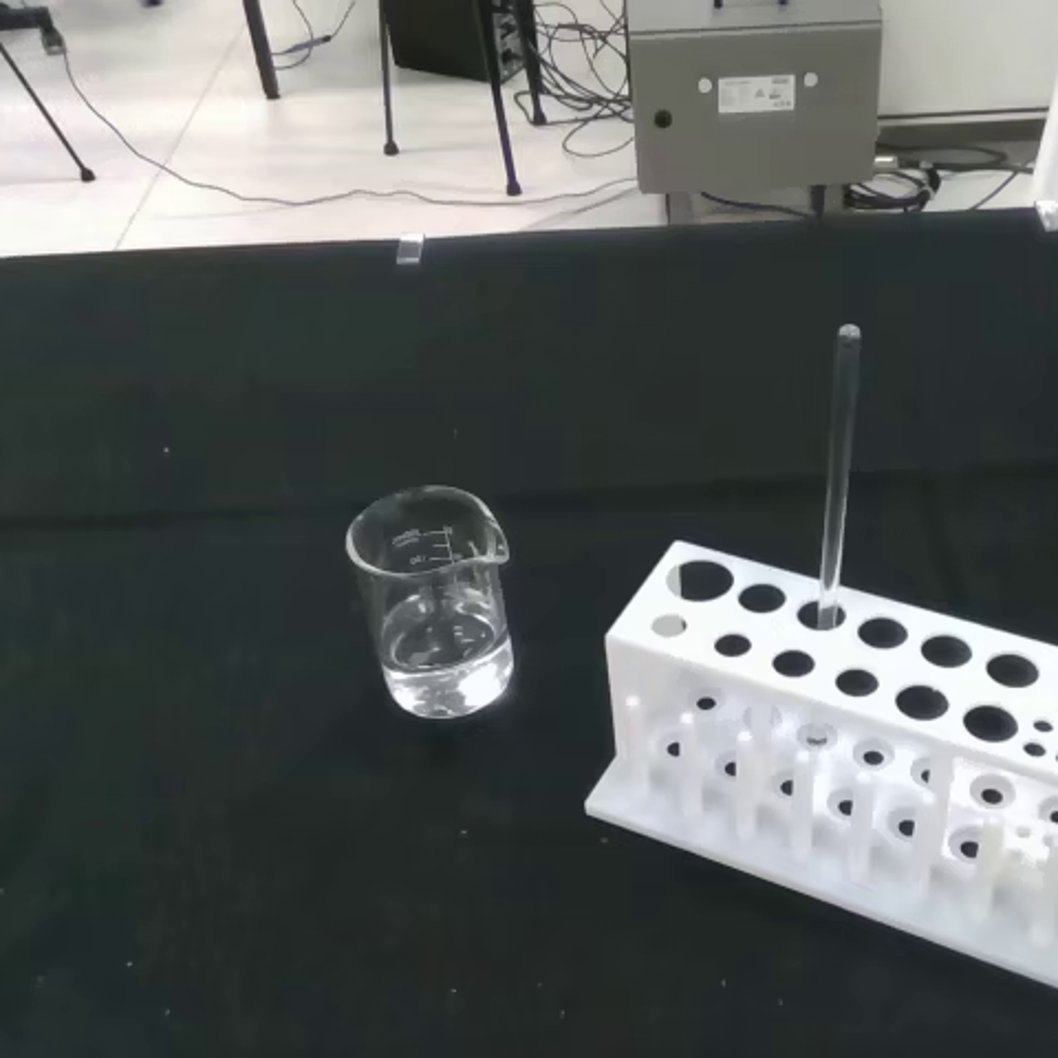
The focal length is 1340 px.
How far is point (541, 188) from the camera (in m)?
2.76
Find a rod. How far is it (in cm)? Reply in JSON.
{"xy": [849, 340], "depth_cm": 47.1}
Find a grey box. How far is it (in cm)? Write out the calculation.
Position in the image: (697, 56)
Edge pixels: (633, 96), (878, 96)
Span in the image = 878 - 633 = 245 px
True span ≈ 43.9 cm
Depth = focal length * true span / span in the image = 1340 * 43.9 / 245 = 240.1 cm
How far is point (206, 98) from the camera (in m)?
3.14
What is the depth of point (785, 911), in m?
0.58
